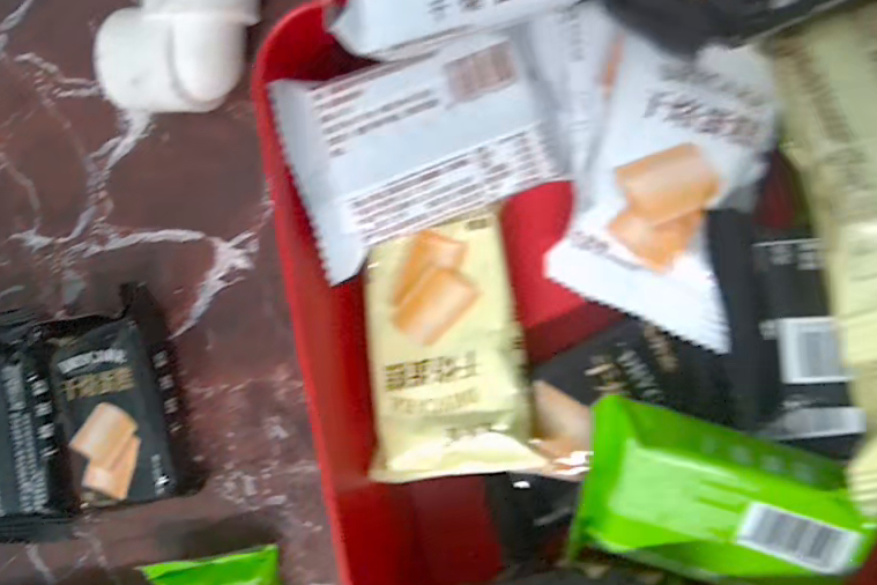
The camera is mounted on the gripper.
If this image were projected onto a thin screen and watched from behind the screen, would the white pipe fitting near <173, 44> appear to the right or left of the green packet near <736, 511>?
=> Right.
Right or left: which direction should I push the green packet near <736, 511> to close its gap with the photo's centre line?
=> Left.
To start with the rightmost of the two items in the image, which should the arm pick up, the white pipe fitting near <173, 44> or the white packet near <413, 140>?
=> The white packet.
